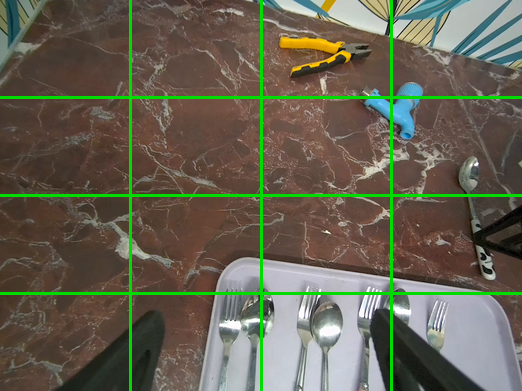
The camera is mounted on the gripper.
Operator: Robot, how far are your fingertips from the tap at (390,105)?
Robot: around 39.3cm
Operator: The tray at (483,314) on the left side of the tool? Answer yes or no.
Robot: no
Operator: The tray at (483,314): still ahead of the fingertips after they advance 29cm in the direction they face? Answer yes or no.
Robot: no
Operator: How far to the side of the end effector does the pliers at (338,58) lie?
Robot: 13.0cm right
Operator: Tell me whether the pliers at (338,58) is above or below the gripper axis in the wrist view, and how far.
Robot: 11.3cm up
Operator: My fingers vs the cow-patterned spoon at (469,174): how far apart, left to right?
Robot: 32.8cm right
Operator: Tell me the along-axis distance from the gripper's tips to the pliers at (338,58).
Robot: around 39.2cm
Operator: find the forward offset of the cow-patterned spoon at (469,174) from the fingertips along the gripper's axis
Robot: around 26.7cm
